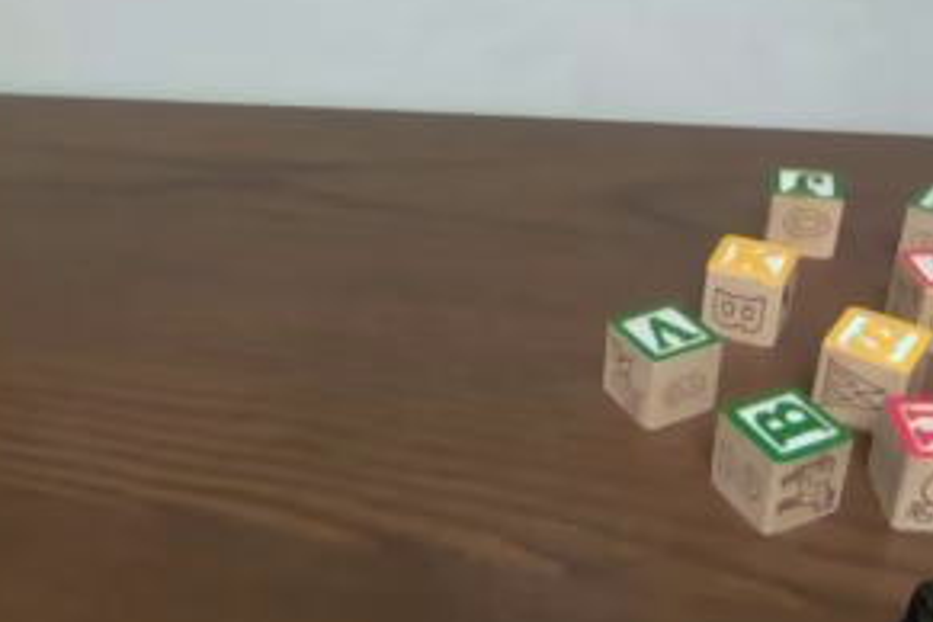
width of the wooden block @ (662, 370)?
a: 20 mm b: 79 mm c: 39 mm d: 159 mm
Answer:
c
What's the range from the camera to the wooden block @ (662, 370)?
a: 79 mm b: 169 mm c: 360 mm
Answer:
c
